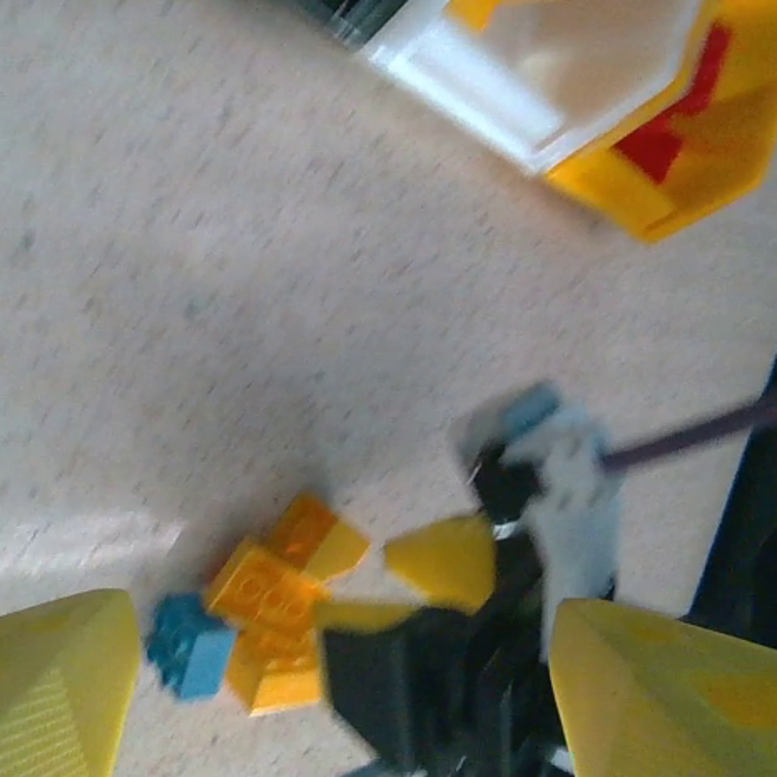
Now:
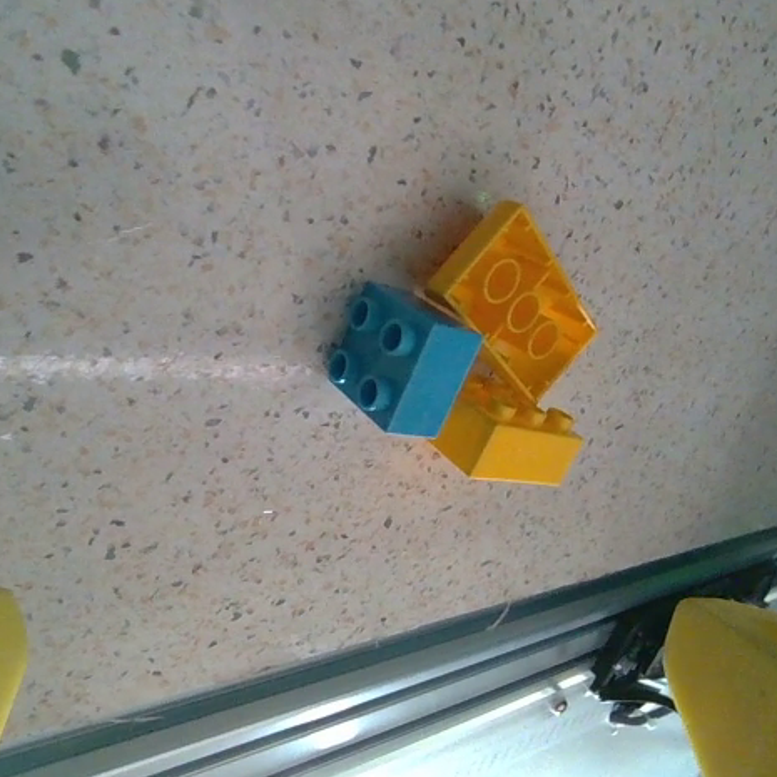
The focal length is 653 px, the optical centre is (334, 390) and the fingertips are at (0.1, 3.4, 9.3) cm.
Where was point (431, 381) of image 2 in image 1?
[204, 664]
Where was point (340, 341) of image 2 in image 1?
[152, 635]
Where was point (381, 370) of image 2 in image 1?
[172, 660]
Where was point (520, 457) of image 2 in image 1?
[288, 690]
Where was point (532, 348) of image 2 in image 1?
[288, 614]
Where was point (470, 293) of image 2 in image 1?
[229, 600]
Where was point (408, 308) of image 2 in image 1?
[186, 619]
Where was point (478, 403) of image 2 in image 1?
[255, 657]
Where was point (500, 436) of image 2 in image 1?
[267, 682]
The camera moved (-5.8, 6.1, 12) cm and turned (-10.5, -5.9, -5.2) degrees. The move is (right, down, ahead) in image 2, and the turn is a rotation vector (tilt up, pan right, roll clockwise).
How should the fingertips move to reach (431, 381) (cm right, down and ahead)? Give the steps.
Same point in image 1: (204, 664)
Lens distortion: small
With the camera's turn undone = (204, 664) rotated by (10.5, 5.9, 5.2) degrees = (261, 520)
Parallax in x = 261 - 431 = -170 px
Pixels from centre = 261 - 334 = -73 px
Depth = (focal length * move right - pixels from centre * move ahead) / parallax = (653 * (-5.8) - (-73) * 12) / (-170) = (-3787.4 - (-876)) / (-170) = -2911.4 / (-170) = 17.1 cm
Right of the camera = (x - centre x) * depth / focal length = (431 - 334) * 17.1 / 653 = 2.5 cm
Down from the camera = (y - centre y) * depth / focal length = (381 - 390) * 17.1 / 653 = -0.2 cm
Offset = (right, down, depth) - fingertips = (2.5, -0.2, 17.1) - (0.1, 3.4, 9.3) = (2.4, -3.6, 7.8) cm
Between the fingers? no
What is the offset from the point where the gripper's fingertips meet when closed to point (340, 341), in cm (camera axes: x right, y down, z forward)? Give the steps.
Same point in image 1: (152, 635)
Lens distortion: small
With the camera's turn undone = (152, 635) rotated by (10.5, 5.9, 5.2) degrees = (215, 489)
Parallax in y = 489 - 341 = 148 px
Pixels from centre = 489 - 390 = 99 px
Depth = (focal length * move down - pixels from centre * move ahead) / parallax = (653 * 6.1 - 99 * 12) / 148 = (3983.3 - 1188) / 148 = 2795.3 / 148 = 18.9 cm
Right of the camera = (x - centre x) * depth / focal length = (340 - 334) * 18.9 / 653 = 0.2 cm
Down from the camera = (y - centre y) * depth / focal length = (341 - 390) * 18.9 / 653 = -1.4 cm
Offset = (right, down, depth) - fingertips = (0.2, -1.4, 18.9) - (0.1, 3.4, 9.3) = (0.1, -4.8, 9.6) cm
Between the fingers? no
